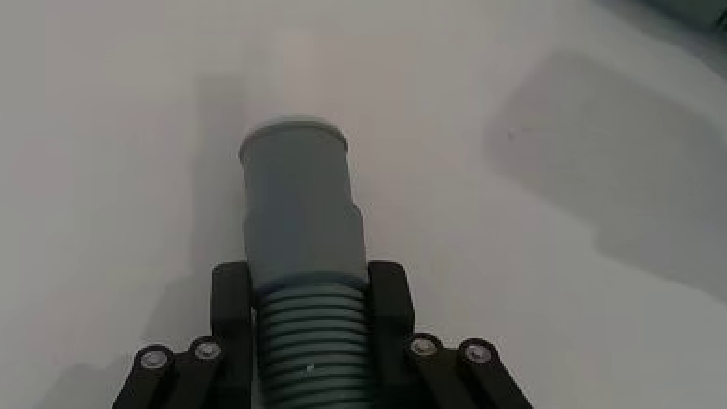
the white-tipped cuff distance from lens (centimetres) = 16.3
the white-tipped cuff measured width (centimetres) = 2.4
